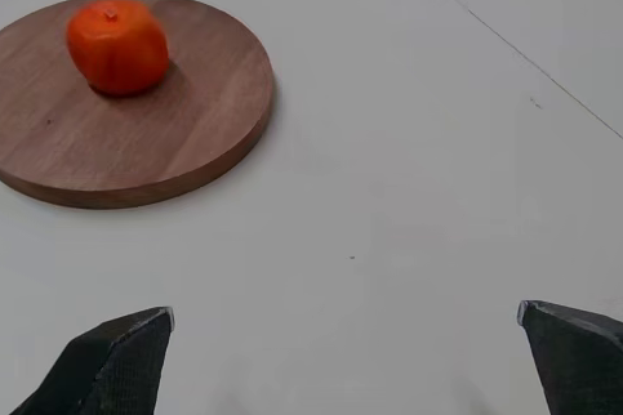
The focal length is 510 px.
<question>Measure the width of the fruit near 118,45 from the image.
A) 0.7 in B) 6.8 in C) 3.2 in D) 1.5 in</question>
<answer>D)</answer>
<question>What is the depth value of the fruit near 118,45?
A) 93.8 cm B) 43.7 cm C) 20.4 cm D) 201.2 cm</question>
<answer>C)</answer>
